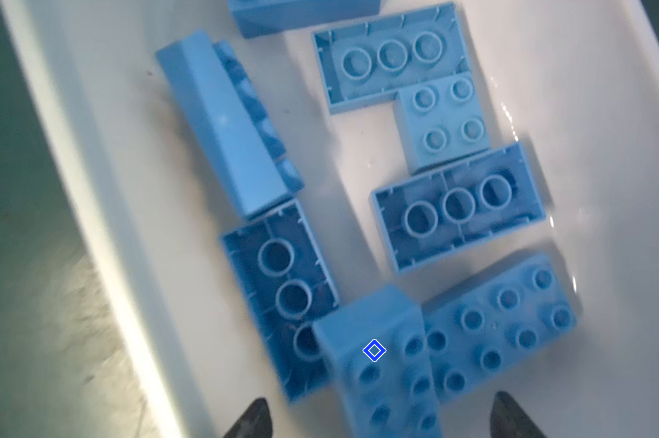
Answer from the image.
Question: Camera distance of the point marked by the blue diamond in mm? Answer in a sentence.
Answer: The camera sees the point marked by the blue diamond at a depth of 106 millimeters.

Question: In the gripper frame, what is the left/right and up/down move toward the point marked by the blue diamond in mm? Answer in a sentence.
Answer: Centering the claw on the point marked by the blue diamond means moving it 2 millimeters to the right and 6 millimeters up.

